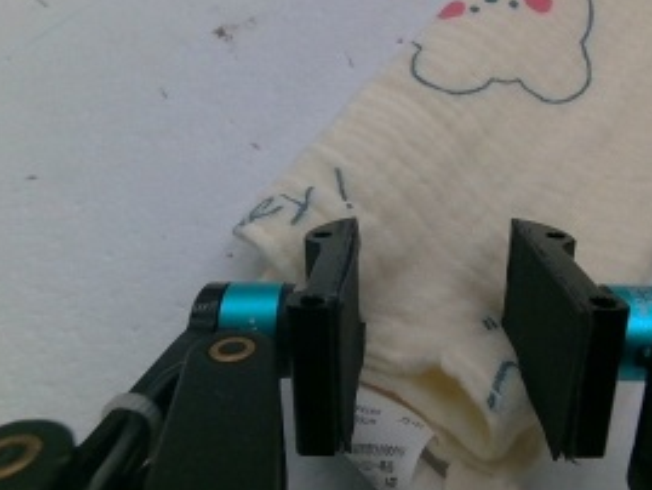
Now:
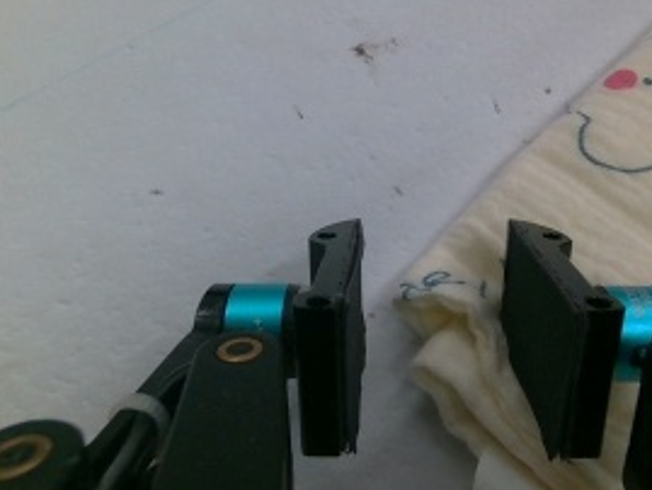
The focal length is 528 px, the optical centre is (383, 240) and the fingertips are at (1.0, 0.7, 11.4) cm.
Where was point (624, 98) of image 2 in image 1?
[452, 25]
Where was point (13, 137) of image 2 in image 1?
out of view
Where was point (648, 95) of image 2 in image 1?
[473, 22]
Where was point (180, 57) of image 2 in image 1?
[54, 61]
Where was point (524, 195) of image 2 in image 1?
[362, 117]
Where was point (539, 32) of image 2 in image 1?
out of view
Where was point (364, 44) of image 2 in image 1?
[225, 26]
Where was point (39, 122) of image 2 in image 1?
out of view
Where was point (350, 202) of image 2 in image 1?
[211, 162]
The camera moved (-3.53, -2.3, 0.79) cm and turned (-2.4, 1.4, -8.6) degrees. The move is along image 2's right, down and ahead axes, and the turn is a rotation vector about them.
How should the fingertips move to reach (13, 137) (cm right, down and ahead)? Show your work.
Match in image 1: out of view, so can't triangulate
Depth by eye: about 11.9 cm
Right of the camera = (x - centre x) * depth / focal length = (13 - 383) * 11.9 / 528 = -8.3 cm
Down from the camera = (y - centre y) * depth / focal length = (137 - 240) * 11.9 / 528 = -2.3 cm
Offset = (right, down, depth) - fingertips = (-8.3, -2.3, 11.9) - (1.0, 0.7, 11.4) = (-9.3, -3.0, 0.5) cm
If I closed now, would that point be between the fingertips? no
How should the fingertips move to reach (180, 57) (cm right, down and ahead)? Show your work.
Match in image 1: (54, 61)
Lens distortion: small
Without the rotation = (54, 61) rotated by (2.4, -1.4, 8.6) degrees = (63, -17)
Parallax in x = 63 - 180 = -117 px
Pixels from centre = 63 - 383 = -320 px
Depth = (focal length * move right - pixels from centre * move ahead) / parallax = (528 * (-3.53) - (-320) * 0.79) / (-117) = (-1863.84 - (-252.8)) / (-117) = -1611.04 / (-117) = 13.8 cm
Right of the camera = (x - centre x) * depth / focal length = (180 - 383) * 13.8 / 528 = -5.3 cm
Down from the camera = (y - centre y) * depth / focal length = (57 - 240) * 13.8 / 528 = -4.8 cm
Offset = (right, down, depth) - fingertips = (-5.3, -4.8, 13.8) - (1.0, 0.7, 11.4) = (-6.3, -5.5, 2.4) cm
If I closed now, would that point be between the fingertips? no
